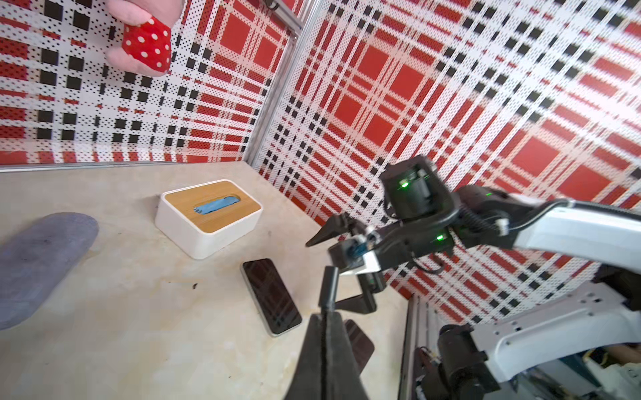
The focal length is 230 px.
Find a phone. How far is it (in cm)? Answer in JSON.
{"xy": [281, 315], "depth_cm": 40.4}
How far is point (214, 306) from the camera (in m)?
0.363
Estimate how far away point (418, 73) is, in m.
0.619
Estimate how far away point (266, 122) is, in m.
0.826
